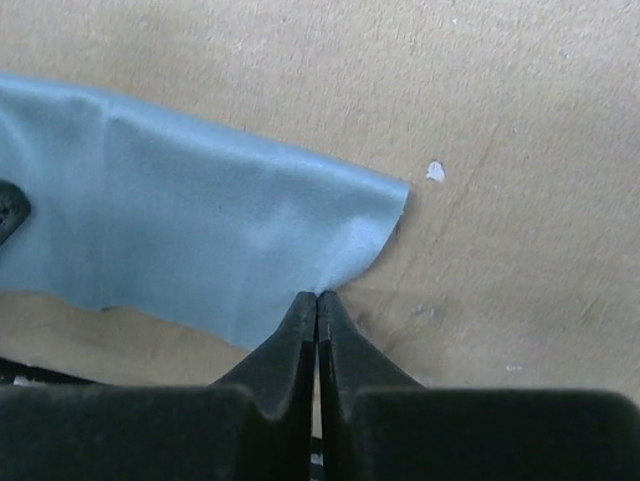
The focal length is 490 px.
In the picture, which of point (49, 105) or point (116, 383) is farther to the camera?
point (116, 383)

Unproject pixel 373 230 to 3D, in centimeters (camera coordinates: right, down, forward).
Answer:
(1.6, -0.3, 14.5)

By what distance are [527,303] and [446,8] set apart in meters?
0.088

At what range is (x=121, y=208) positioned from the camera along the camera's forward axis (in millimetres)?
151

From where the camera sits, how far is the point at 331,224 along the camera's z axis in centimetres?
14.6

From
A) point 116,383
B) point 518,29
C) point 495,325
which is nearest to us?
point 518,29

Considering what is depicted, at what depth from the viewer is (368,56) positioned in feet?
0.447

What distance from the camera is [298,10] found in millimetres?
135

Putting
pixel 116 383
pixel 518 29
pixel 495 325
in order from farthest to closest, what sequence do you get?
pixel 116 383
pixel 495 325
pixel 518 29

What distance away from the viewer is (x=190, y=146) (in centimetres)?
14.2

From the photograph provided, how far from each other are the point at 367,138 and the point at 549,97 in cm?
5.1

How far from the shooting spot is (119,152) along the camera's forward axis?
14.5 cm

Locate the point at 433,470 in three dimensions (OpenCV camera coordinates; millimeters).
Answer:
(7, 15, 31)

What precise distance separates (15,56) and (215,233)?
80 mm

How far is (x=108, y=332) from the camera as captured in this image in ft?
0.548

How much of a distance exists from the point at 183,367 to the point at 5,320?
66mm

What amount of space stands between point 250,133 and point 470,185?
6.6cm

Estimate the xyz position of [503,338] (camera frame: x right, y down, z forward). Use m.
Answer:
(0.058, 0.031, 0.151)

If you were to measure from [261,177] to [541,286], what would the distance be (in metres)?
0.090

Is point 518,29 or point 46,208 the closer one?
point 518,29

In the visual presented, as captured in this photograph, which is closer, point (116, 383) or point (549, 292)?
point (549, 292)

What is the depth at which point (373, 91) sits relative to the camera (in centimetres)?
13.8

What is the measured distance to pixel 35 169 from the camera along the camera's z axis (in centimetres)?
15.0
